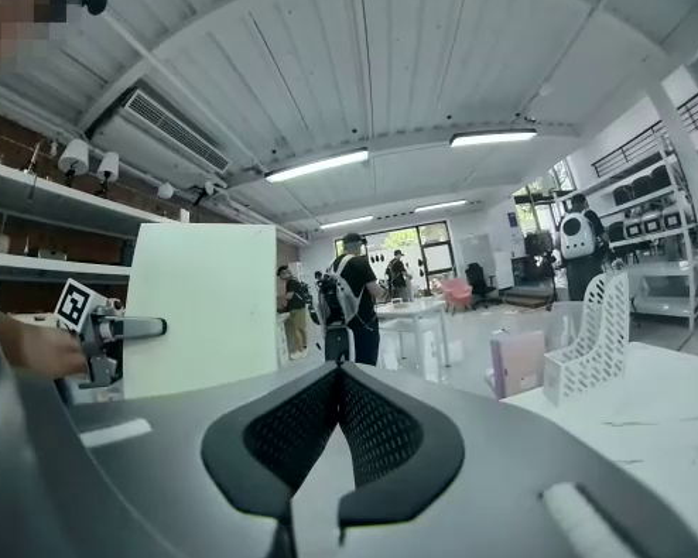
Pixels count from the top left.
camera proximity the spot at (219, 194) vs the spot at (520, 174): spot at (219, 194)
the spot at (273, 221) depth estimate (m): 4.41
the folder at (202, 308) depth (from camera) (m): 0.27
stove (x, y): Can't see any stove
